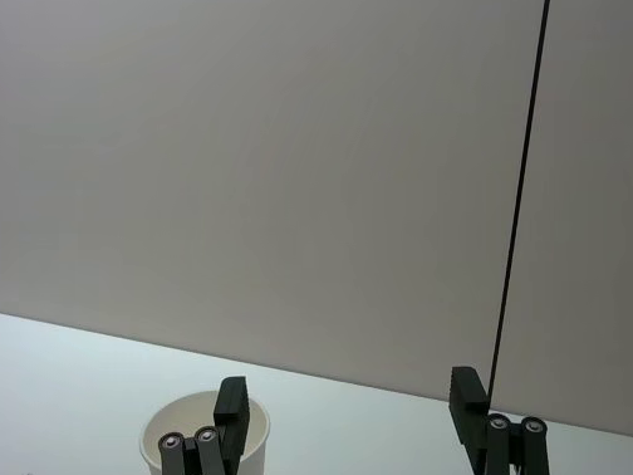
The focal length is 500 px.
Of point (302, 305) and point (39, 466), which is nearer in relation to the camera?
point (39, 466)

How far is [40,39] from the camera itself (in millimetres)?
613

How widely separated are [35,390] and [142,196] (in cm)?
26.6

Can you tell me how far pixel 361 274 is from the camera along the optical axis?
585mm

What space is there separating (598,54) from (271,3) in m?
0.332

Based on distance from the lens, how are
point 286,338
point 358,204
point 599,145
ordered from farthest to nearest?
point 286,338, point 358,204, point 599,145

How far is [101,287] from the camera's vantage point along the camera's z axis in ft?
2.333

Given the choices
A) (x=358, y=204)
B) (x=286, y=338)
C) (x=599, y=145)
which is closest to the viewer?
(x=599, y=145)

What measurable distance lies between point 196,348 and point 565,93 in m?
0.551

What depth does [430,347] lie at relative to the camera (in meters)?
0.583

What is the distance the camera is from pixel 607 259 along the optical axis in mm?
492

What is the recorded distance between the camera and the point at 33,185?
683mm

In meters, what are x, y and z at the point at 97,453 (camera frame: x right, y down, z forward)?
(-0.227, 0.224, 0.519)

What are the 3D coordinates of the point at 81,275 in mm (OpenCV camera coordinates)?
(-332, 54, 713)

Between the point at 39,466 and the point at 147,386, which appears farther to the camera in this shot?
the point at 147,386

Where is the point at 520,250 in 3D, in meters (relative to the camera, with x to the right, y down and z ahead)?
(0.219, 0.014, 0.518)

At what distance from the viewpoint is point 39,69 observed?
627 millimetres

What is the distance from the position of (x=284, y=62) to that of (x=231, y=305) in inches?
12.32

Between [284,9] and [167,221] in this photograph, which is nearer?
[284,9]

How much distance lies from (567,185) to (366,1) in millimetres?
276

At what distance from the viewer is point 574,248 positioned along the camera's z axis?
499 millimetres

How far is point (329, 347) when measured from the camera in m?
0.626

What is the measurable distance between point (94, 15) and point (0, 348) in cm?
44.5
